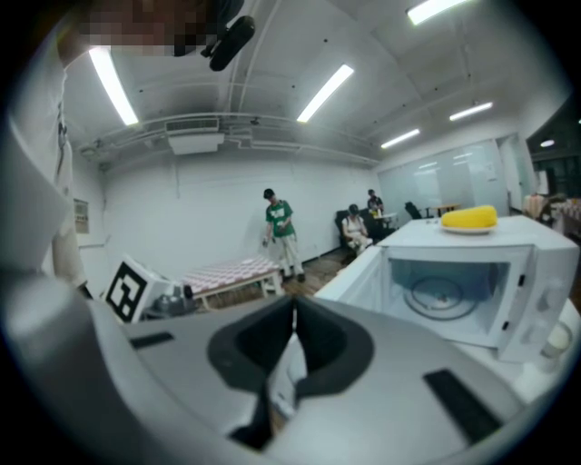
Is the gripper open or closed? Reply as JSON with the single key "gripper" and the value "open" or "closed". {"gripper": "closed"}
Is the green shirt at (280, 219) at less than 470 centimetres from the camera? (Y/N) Y.
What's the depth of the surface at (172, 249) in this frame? 211 centimetres.
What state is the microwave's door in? Open
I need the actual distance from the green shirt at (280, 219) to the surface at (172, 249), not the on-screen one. 220 centimetres.
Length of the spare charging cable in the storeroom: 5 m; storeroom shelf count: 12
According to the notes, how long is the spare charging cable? 5 m
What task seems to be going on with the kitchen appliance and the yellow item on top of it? Someone seems to be using the gripper to put the yellow item into the microwave.
